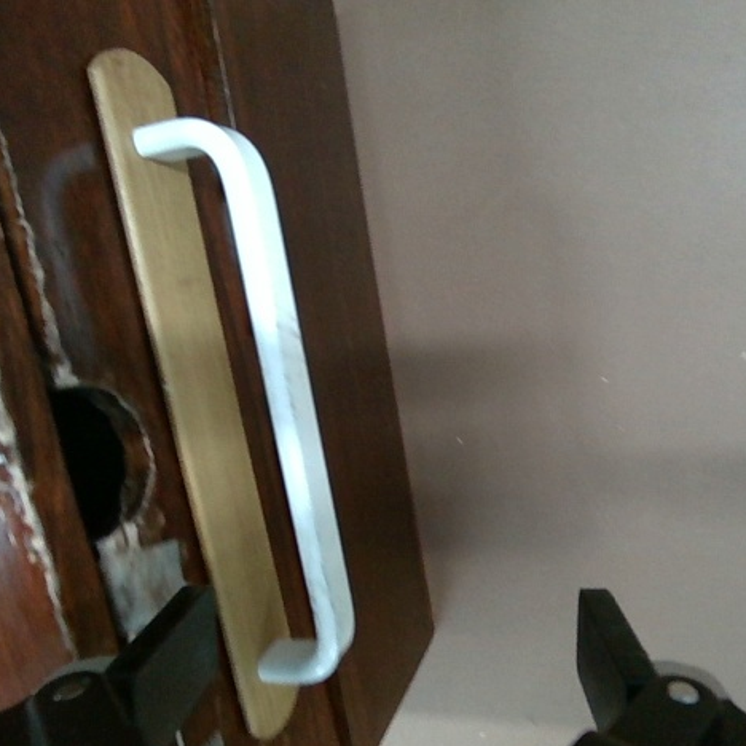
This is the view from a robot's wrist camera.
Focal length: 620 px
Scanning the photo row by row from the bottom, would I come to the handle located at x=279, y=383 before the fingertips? no
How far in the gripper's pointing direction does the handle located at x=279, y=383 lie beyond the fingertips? 0.2 in
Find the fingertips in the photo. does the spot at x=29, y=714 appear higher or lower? lower
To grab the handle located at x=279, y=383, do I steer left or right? left
